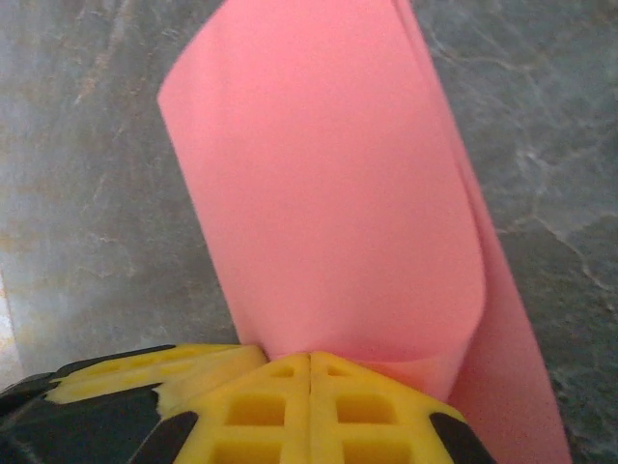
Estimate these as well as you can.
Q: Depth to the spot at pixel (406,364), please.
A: 93 millimetres
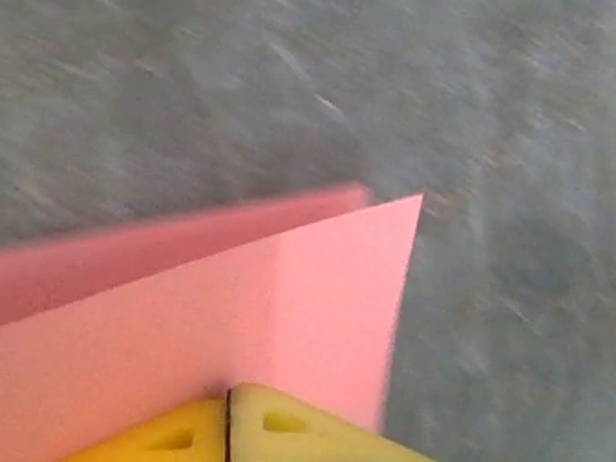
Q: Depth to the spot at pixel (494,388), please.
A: 180 millimetres
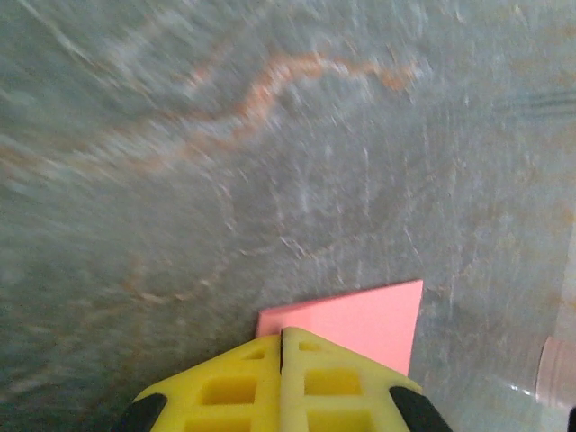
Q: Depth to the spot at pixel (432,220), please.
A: 160 millimetres
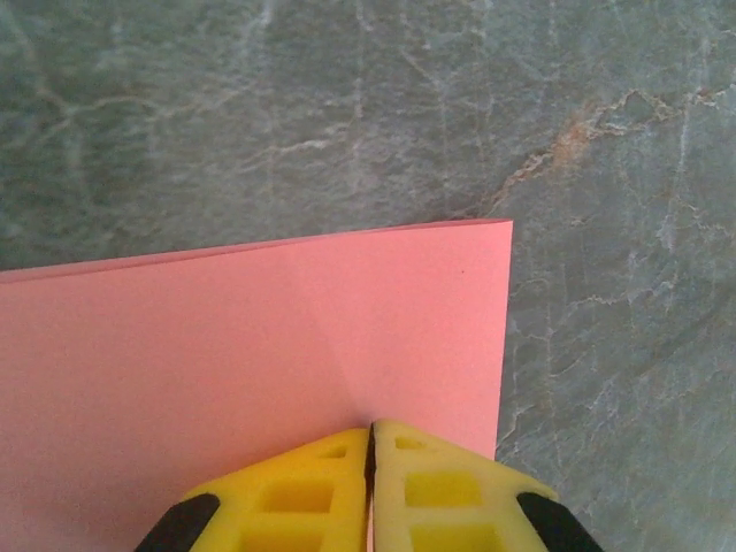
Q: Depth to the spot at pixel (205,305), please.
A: 69 millimetres
